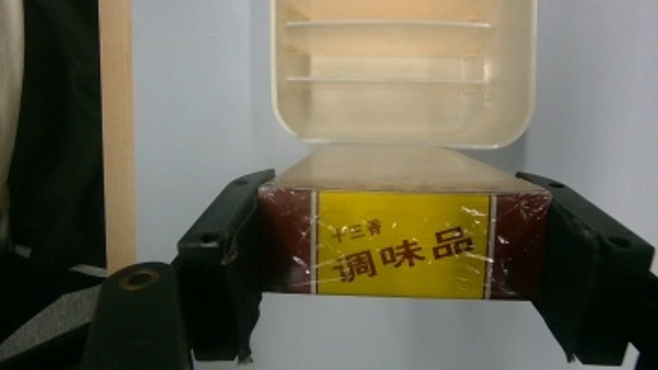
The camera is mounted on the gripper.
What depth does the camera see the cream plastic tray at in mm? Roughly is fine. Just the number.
247
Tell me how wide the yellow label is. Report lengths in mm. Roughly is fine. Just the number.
21
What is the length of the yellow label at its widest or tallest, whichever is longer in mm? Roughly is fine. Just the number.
35
